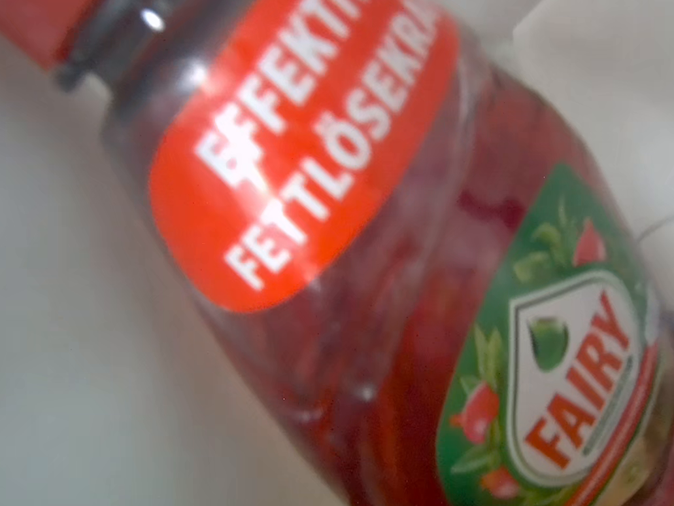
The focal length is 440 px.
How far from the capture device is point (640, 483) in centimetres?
9.7

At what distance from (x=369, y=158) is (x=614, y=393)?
0.07 metres

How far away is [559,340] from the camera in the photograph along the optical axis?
7.7 cm

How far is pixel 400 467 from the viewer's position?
0.08 metres

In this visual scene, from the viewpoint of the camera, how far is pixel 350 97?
0.208 ft

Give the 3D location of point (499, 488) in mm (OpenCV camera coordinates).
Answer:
(33, 44, 82)

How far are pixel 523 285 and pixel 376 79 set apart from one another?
40 mm

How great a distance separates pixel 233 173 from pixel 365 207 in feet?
0.06

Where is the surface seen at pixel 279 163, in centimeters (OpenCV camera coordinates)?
(-0.7, -1.1, 6.5)

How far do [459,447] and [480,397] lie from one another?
0.033ft

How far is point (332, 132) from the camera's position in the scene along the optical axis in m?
0.06

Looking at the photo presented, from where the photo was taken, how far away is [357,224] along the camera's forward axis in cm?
6.5

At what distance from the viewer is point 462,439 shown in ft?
0.25

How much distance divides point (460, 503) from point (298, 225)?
0.198 feet

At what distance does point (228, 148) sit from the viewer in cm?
6.5

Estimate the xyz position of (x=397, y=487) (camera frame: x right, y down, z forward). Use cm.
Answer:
(1.1, 4.1, 7.9)

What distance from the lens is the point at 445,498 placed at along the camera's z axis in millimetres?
80
